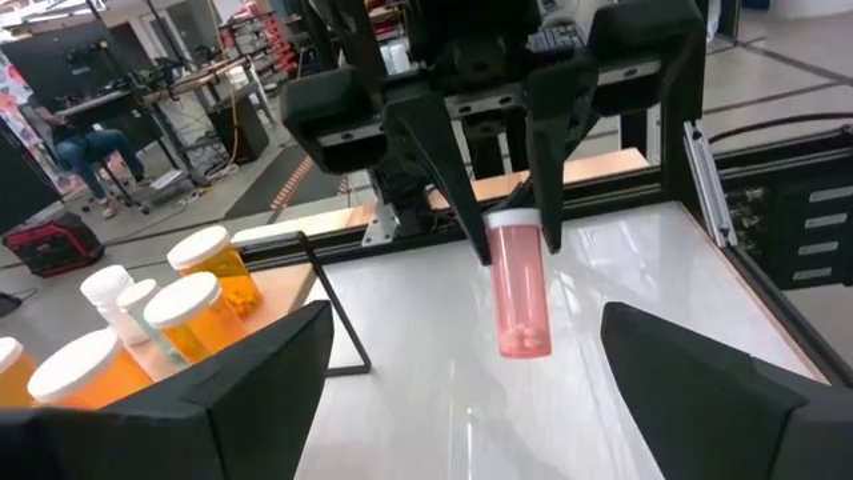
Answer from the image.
from the fingertips, is the pink bottle at (519, 300) under 100 mm away
Return a boolean.

True

